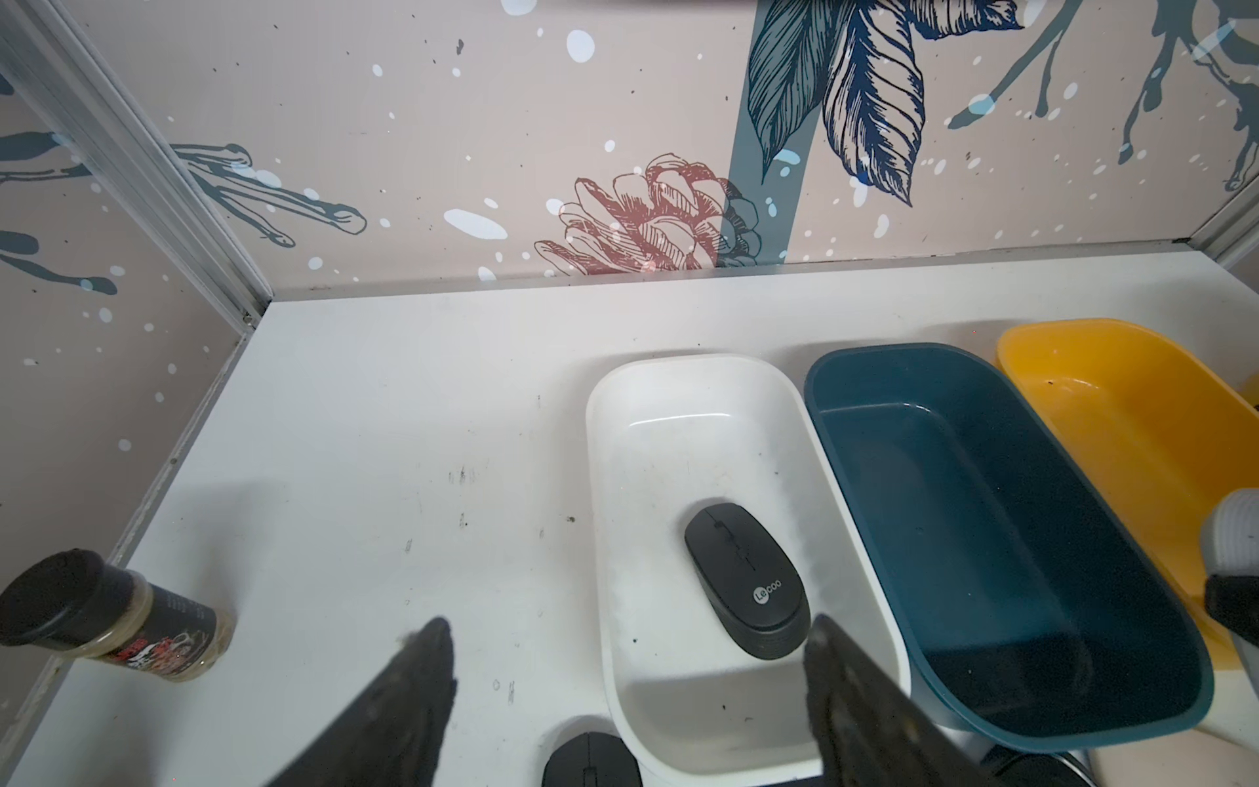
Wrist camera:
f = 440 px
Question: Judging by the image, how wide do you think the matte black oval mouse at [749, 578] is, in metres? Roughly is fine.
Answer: 0.06

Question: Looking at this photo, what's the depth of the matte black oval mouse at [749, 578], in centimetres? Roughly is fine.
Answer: 29

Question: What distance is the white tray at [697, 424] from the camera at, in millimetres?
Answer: 388

